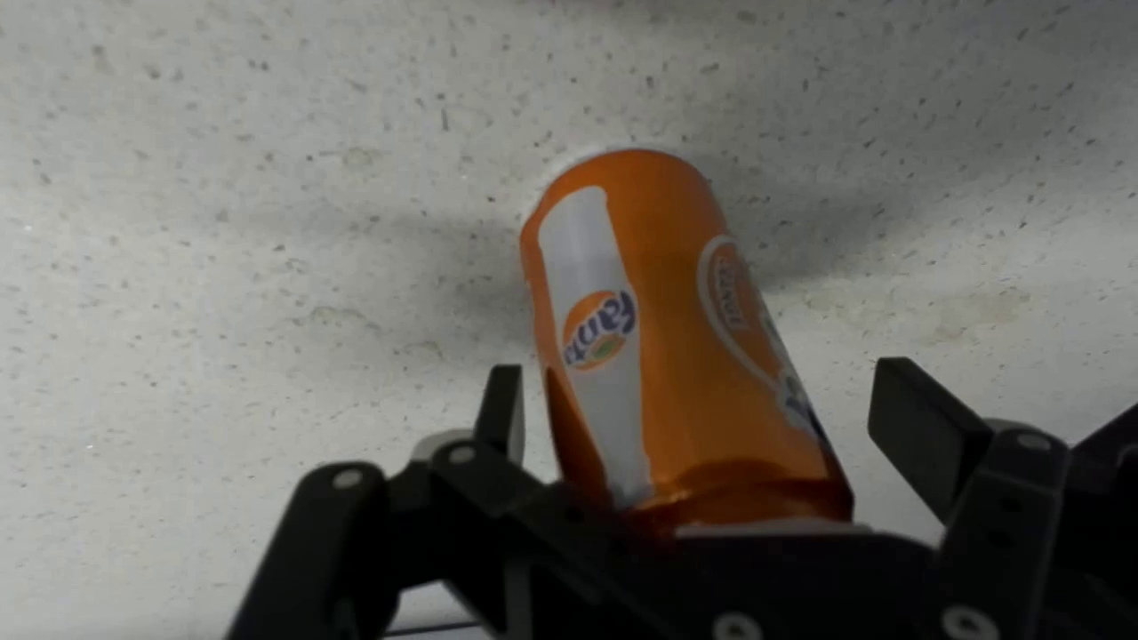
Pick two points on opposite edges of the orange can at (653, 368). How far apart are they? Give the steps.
Physical size ≈ 5.5 cm
Edge pixels: (549, 417), (769, 316)
Size in the image = sqrt((769 - 549)^2 + (417 - 316)^2) = 242 px
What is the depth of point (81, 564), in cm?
30.6
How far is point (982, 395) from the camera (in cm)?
31.7
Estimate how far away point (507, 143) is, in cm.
16.4
